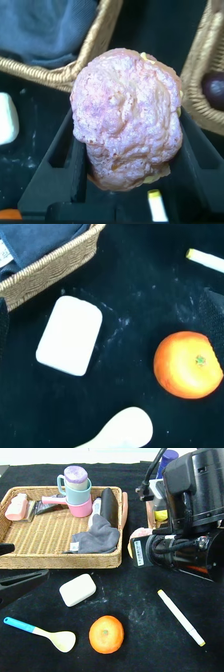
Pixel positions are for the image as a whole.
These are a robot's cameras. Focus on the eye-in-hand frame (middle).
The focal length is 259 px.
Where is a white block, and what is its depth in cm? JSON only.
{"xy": [69, 335], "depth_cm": 29.4}
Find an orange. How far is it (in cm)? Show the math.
Pixel: (189, 365)
Edges: (172, 334), (199, 397)
Apparent size = sqrt((199 - 172)**2 + (397 - 334)**2) = 69 px
Physical size ~ 7.1 cm
Distance from the camera = focal length * physical size / apparent size = 259 * 7.1 / 69 = 26.7 cm
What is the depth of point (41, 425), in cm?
27.7
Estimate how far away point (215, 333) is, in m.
0.11
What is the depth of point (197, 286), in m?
0.37
